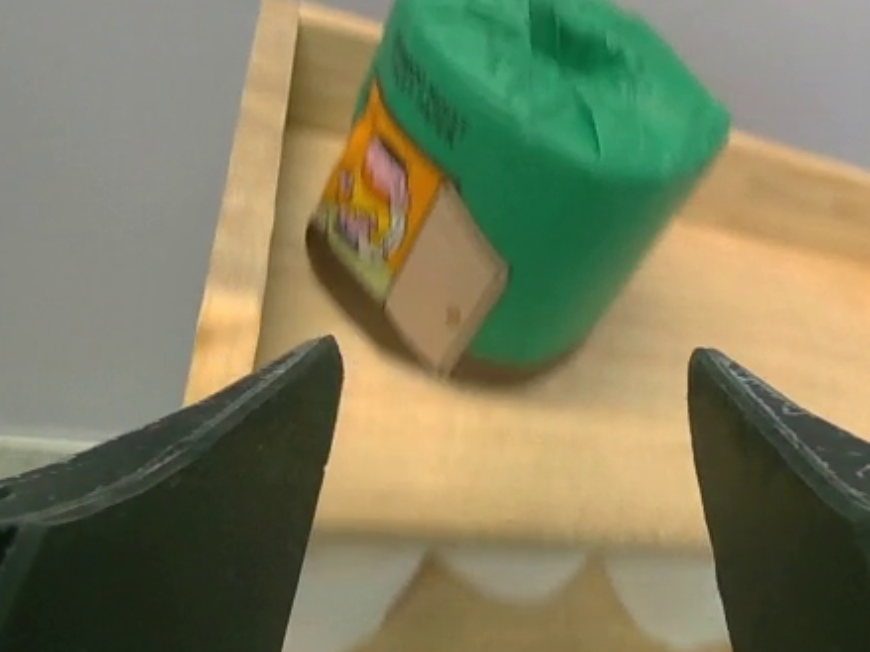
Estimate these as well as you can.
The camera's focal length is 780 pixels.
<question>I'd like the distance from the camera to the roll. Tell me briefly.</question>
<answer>The estimated depth of the roll from the camera is 20.6 cm.</answer>
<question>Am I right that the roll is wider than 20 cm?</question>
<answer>no</answer>
